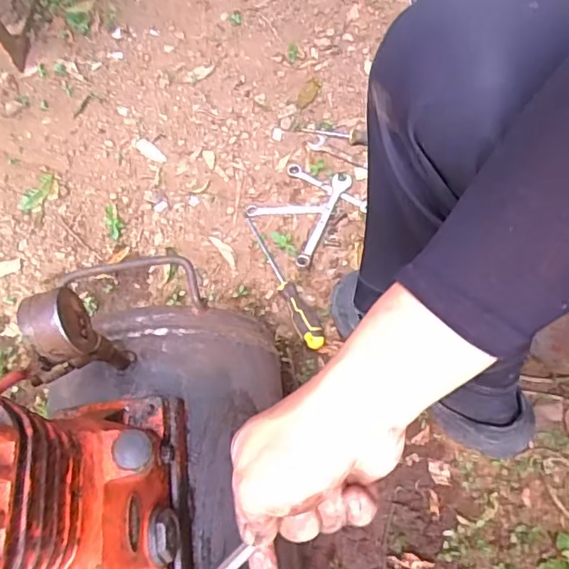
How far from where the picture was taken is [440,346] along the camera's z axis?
11.02 inches

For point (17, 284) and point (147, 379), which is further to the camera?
point (17, 284)

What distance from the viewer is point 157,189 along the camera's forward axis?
0.867m

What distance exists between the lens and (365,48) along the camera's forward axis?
0.929m

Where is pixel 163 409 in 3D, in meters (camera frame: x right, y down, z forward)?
(-0.096, 0.099, 0.431)

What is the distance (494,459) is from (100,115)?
0.797 metres

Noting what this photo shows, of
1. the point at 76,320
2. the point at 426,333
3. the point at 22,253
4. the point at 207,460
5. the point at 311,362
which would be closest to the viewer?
the point at 426,333

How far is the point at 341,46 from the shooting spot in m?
0.932

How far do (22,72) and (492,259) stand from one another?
95.6 cm

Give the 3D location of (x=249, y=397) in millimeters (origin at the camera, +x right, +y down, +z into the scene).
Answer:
(-32, 104, 500)

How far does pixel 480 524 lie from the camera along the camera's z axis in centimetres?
64.7

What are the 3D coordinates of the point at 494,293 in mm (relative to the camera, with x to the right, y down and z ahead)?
(96, 4, 249)

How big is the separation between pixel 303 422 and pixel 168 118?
2.452 ft

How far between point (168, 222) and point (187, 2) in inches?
17.14

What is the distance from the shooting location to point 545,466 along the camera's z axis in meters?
0.661

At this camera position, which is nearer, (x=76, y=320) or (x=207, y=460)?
(x=76, y=320)

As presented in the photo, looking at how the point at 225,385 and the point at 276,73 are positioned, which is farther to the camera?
the point at 276,73

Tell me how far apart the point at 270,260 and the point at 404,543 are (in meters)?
0.413

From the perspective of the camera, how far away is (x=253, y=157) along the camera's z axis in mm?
875

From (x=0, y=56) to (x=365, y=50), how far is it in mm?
616

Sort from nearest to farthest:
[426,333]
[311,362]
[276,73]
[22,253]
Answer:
[426,333]
[311,362]
[22,253]
[276,73]

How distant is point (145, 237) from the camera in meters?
0.843

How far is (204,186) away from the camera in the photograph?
86.8cm
